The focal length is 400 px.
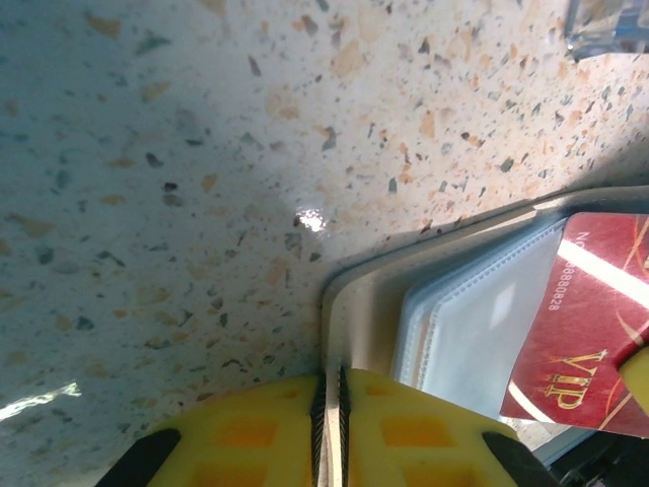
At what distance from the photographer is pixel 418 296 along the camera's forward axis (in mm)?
82

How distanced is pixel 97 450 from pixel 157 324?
29 mm

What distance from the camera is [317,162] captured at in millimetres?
61

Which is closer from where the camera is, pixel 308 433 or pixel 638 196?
pixel 308 433

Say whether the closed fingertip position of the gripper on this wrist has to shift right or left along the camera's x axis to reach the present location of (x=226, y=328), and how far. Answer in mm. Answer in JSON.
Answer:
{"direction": "left", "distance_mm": 18}

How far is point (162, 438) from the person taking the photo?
0.060 m

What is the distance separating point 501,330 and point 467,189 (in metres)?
0.046

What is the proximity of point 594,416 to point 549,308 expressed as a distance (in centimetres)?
5.2

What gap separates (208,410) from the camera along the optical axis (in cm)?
6.9

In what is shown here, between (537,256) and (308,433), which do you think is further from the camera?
(537,256)

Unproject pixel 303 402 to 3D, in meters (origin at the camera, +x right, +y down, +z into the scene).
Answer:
(-0.004, 0.029, 0.072)

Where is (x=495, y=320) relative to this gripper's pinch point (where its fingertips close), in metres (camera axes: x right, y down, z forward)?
(0.042, -0.015, 0.008)

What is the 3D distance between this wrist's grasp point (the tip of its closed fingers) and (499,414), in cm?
8.1

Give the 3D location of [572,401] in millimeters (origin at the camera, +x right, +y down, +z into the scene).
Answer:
(84, 54, 132)

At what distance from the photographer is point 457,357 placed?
0.097m

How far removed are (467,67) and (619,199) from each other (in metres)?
0.071

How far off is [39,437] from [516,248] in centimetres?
10.0

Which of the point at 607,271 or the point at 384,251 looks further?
the point at 607,271

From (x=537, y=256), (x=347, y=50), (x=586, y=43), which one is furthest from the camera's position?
(x=537, y=256)

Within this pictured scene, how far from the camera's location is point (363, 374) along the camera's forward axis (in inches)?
3.28

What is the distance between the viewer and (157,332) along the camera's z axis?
0.206ft

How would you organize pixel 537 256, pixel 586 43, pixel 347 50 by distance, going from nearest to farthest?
1. pixel 347 50
2. pixel 586 43
3. pixel 537 256

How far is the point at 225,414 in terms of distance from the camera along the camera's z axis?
68 mm

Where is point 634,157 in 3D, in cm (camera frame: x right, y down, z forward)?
(8.9, -2.4, 11.2)

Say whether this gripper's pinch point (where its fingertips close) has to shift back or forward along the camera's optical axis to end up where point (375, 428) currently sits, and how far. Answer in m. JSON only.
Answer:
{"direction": "back", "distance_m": 0.030}

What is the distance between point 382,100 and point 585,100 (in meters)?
0.056

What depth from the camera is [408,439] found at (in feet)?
0.199
